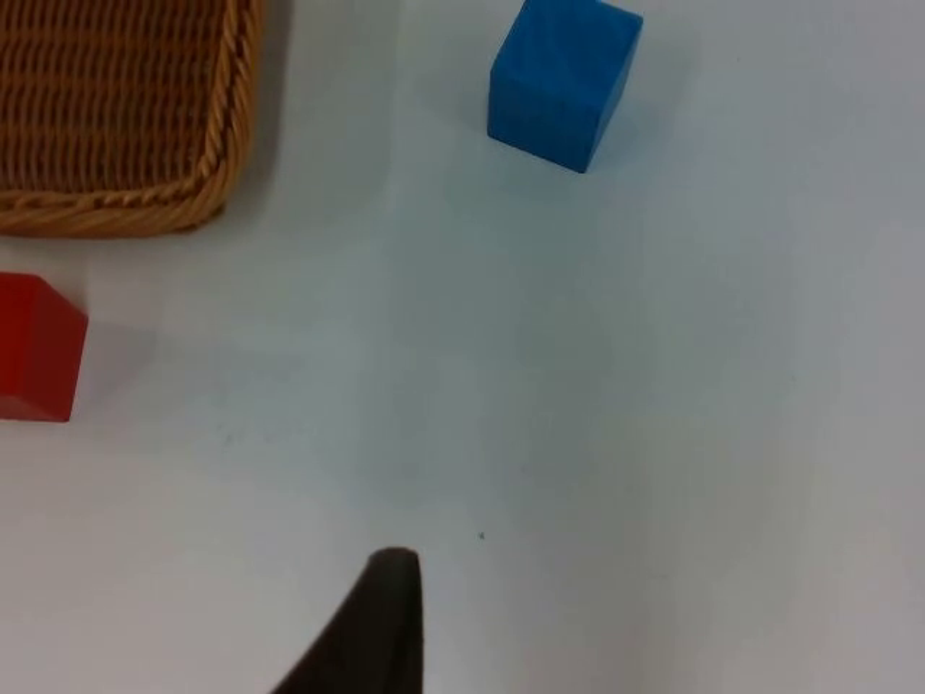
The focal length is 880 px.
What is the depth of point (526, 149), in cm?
40.8
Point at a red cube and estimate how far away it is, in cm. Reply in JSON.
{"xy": [44, 331], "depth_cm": 34.3}
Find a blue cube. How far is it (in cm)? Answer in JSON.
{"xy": [560, 71], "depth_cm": 36.3}
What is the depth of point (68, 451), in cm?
36.6
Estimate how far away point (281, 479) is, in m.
0.36
